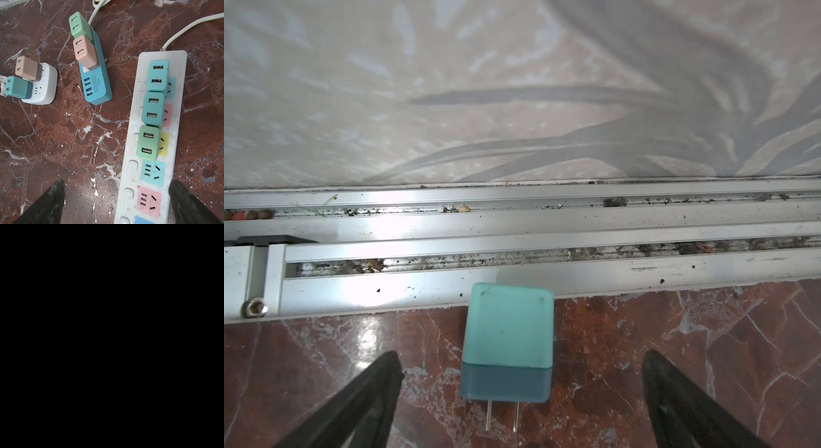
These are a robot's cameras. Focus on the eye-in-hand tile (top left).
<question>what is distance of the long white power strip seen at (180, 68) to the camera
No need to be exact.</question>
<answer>199 mm</answer>
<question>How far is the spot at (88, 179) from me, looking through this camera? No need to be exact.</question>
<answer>268 mm</answer>
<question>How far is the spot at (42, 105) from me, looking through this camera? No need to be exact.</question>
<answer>352 mm</answer>
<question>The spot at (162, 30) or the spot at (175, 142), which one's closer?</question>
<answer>the spot at (175, 142)</answer>
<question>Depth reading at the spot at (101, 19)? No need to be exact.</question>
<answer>314 mm</answer>
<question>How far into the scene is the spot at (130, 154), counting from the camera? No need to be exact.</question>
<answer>212 mm</answer>
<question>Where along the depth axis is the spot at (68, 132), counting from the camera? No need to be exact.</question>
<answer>305 mm</answer>
